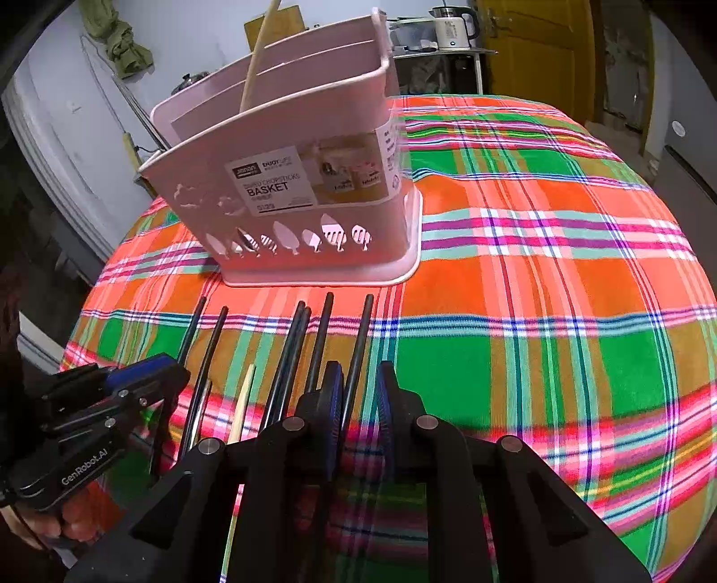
If I'm looking through this camera, how far away is the pink chopstick basket at (304,188)? Use m.
0.113 m
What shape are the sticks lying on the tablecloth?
Long, thin and straight
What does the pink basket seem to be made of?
It seems to be made of plastic.
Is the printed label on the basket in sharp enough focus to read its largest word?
Yes, it is readable.
Can you tell how far the plaid tablecloth at (560,292) is from the camera? Use m.
0.119 m
